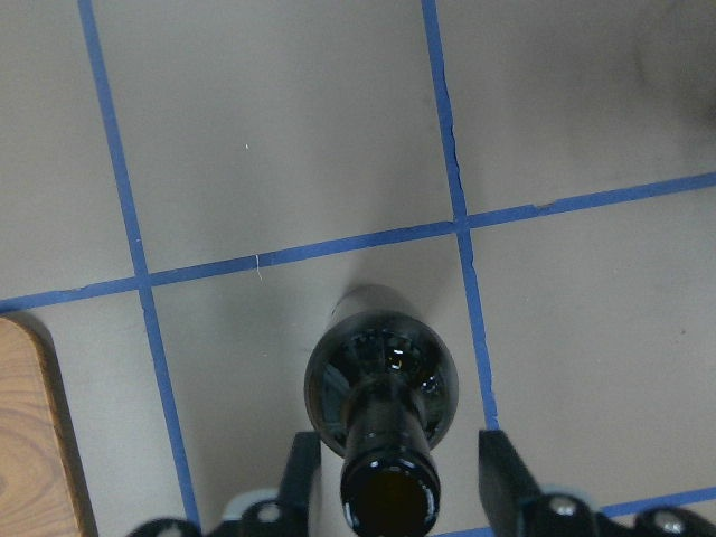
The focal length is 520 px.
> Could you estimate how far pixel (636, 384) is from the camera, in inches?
Roughly 16in
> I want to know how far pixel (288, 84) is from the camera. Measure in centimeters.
Roughly 38cm
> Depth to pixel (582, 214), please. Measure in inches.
Roughly 15in
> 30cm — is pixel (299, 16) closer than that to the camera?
Nope
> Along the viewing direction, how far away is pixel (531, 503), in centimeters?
Roughly 12cm
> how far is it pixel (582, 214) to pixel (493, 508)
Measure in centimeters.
Roughly 29cm
